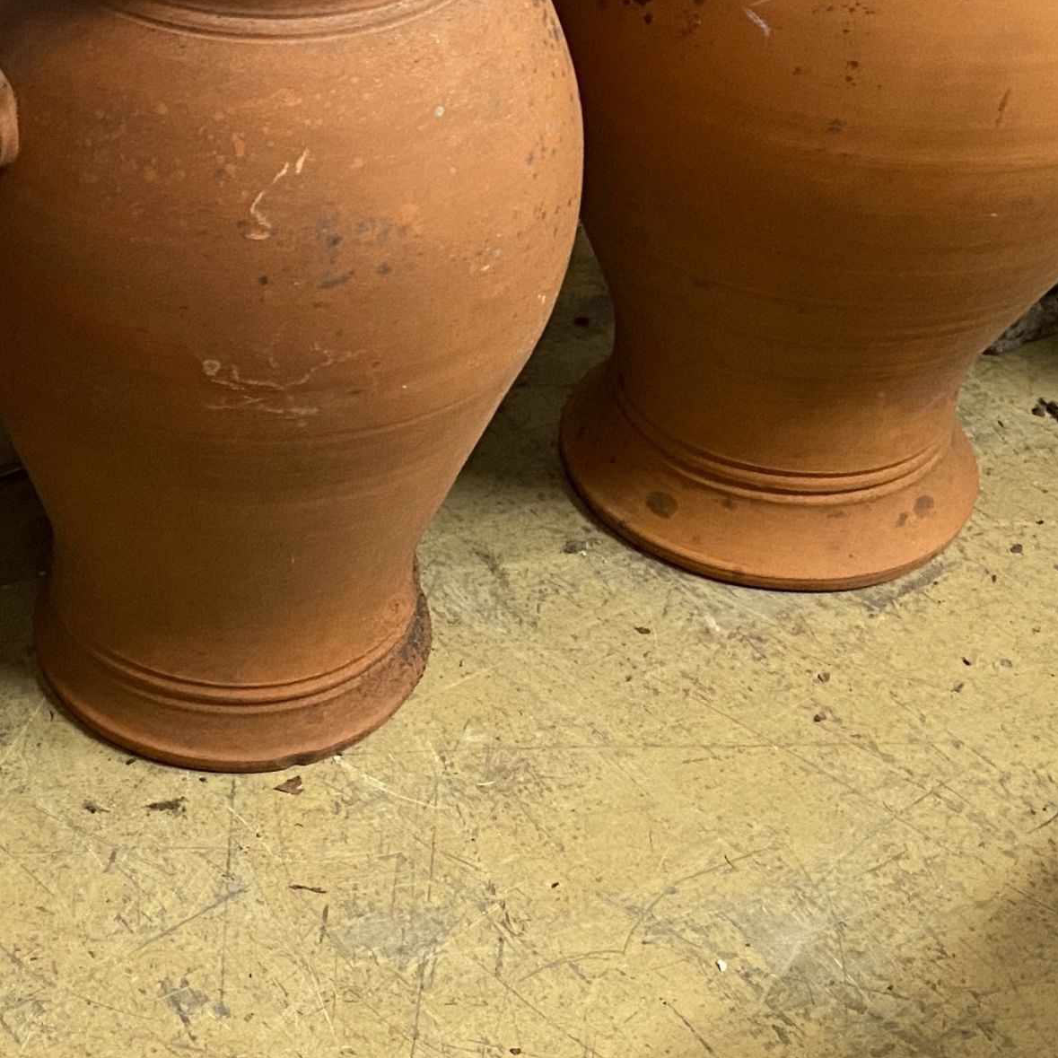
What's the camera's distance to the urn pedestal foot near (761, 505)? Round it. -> 2.1 metres
